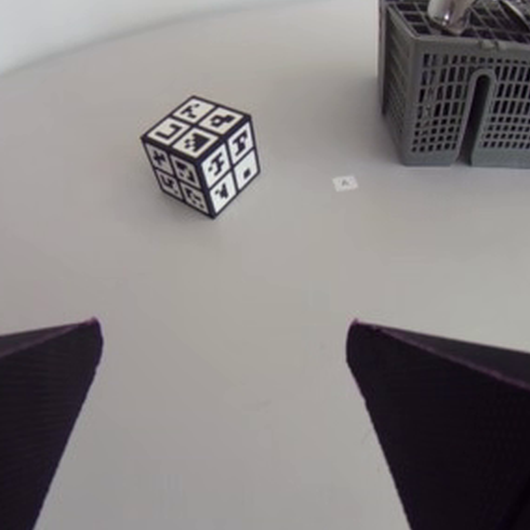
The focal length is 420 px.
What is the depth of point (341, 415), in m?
0.218
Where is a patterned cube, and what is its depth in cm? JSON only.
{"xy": [201, 149], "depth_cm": 28.5}
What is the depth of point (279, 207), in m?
0.321
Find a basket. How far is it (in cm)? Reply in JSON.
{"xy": [504, 97], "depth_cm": 25.0}
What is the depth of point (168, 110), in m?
0.428
